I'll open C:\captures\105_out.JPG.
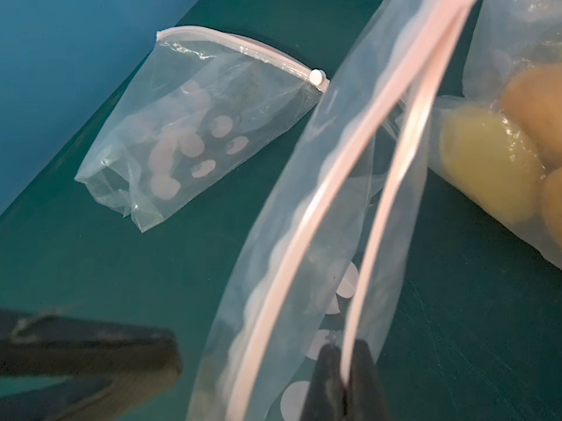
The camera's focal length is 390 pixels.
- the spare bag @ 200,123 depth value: 401 millimetres.
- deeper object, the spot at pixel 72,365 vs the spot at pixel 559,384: The spot at pixel 559,384.
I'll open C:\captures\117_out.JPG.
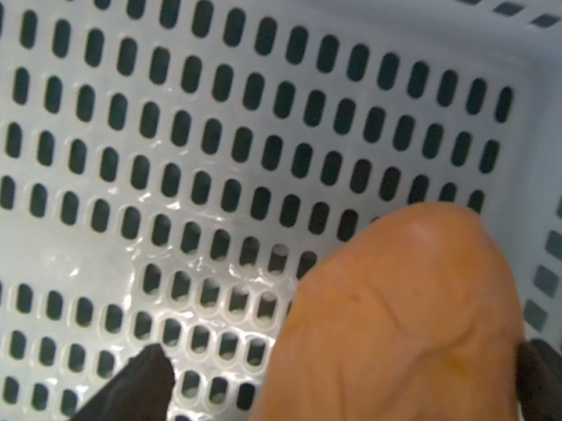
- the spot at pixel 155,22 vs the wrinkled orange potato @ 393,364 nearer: The wrinkled orange potato @ 393,364.
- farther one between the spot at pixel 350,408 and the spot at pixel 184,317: The spot at pixel 184,317.
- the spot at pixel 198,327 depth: 160 millimetres.
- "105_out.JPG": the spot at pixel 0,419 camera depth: 115 millimetres.
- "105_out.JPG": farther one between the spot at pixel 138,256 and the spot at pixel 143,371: The spot at pixel 138,256.
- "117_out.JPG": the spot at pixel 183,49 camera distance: 128 millimetres.
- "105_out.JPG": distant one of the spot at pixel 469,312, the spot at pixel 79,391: The spot at pixel 469,312.
